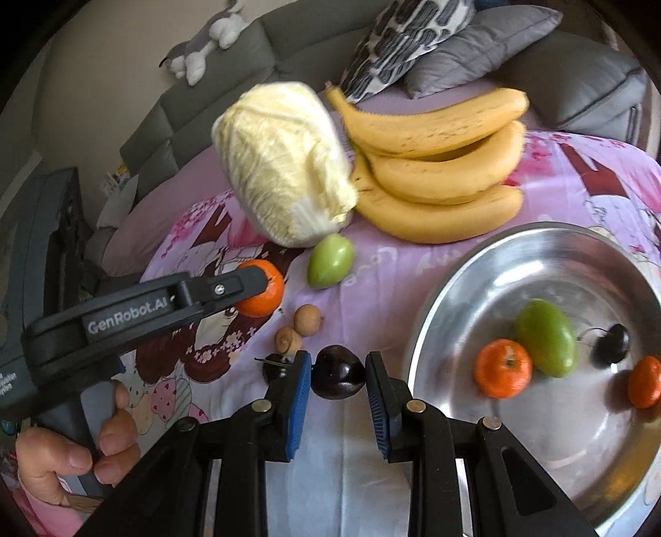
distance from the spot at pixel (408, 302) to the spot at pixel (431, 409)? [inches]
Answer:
Close to 5.0 inches.
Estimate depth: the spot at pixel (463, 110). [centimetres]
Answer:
Somewhere near 14.7 centimetres.
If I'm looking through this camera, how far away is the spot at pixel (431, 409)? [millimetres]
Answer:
Around 77 millimetres.
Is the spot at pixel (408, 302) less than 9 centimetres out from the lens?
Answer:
no
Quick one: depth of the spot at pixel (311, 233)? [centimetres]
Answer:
It's roughly 23.4 centimetres from the lens.
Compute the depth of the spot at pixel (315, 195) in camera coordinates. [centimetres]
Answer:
It's about 19.3 centimetres away.
